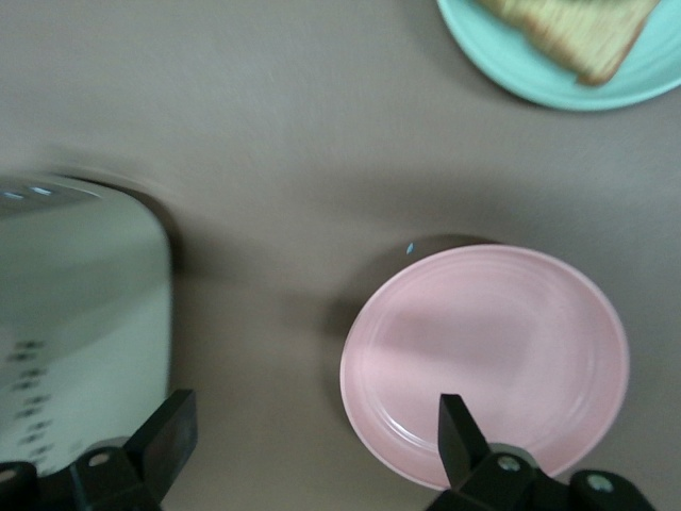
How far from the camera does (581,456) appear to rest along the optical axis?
1.022 ft

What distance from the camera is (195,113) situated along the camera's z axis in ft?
0.92

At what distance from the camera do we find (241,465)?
1.164 ft

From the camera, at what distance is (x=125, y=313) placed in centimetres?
23.6

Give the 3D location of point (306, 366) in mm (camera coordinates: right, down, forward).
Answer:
(-29, 84, 326)

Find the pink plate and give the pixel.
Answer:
(483, 363)

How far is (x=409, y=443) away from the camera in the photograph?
12.98 inches

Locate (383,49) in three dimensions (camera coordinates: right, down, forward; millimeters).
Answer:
(25, -134, 262)

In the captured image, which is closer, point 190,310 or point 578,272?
point 578,272

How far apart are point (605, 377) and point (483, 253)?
13.3cm

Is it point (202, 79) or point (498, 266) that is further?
point (498, 266)

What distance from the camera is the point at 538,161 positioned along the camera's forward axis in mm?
274

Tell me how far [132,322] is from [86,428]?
0.06m

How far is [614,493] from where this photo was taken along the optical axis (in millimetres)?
93

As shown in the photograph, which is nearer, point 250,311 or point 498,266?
point 498,266

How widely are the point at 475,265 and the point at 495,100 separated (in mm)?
111

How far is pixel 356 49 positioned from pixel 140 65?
5.68 inches

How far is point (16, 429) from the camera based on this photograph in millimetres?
168
